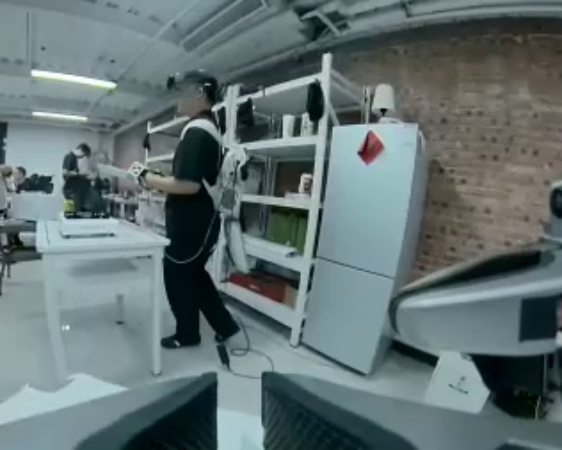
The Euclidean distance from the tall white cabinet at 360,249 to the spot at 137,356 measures 1.54m.
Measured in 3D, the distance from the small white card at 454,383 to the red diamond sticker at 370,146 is 1.40m.
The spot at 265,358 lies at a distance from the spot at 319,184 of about 1.21m.
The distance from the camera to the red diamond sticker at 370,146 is 1.54m.
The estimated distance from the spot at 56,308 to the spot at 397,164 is 1.81m.
